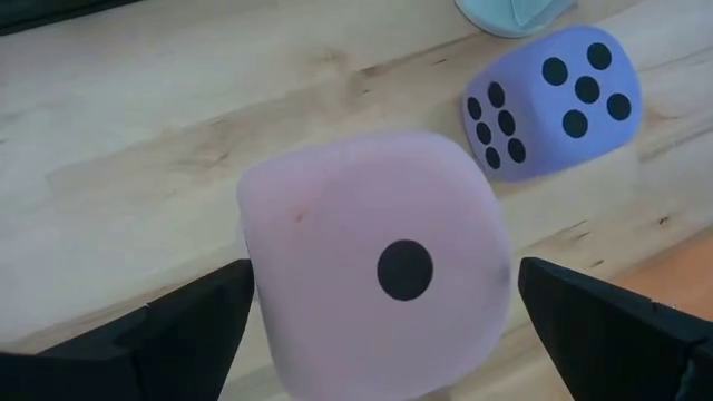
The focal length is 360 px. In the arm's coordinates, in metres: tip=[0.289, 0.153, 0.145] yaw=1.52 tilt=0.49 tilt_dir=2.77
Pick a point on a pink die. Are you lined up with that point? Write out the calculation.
Pink die: pixel (374, 232)
Spot straight below the gripper: (392, 267)
Error right in the image ≈ -0.006 m
Error up in the image ≈ 0.010 m
Image right, in the arm's axes = (cos(yaw), sin(yaw)) = (cos(1.52), sin(1.52)) = (0.051, 0.999)
Image up, in the arm's axes = (-sin(yaw), cos(yaw)) = (-0.999, 0.051)
Move = error right * image right + error up * image up = -0.006 * (0.051, 0.999) + 0.010 * (-0.999, 0.051) = (-0.010, -0.005) m
New position = tip + move = (0.289, 0.153) + (-0.010, -0.005) = (0.279, 0.148) m
Distance to move = sqrt((-0.010)^2 + (-0.005)^2) = 0.011 m
Lined up (within 0.02 m)? 0.011 < 0.02, so yes
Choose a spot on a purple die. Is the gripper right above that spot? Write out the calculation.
Purple die: pixel (553, 100)
Spot straight below the gripper: (392, 267)
Error right in the image ≈ 0.115 m
Error up in the image ≈ 0.089 m
Image right, in the arm's axes = (cos(yaw), sin(yaw)) = (cos(1.52), sin(1.52)) = (0.051, 0.999)
Image up, in the arm's axes = (-sin(yaw), cos(yaw)) = (-0.999, 0.051)
Move = error right * image right + error up * image up = 0.115 * (0.051, 0.999) + 0.089 * (-0.999, 0.051) = (-0.083, 0.119) m
New position = tip + move = (0.289, 0.153) + (-0.083, 0.119) = (0.206, 0.272) m
Distance to move = sqrt((-0.083)^2 + 0.119^2) = 0.145 m
Lined up (within 0.02 m)? 0.145 >= 0.02, so no
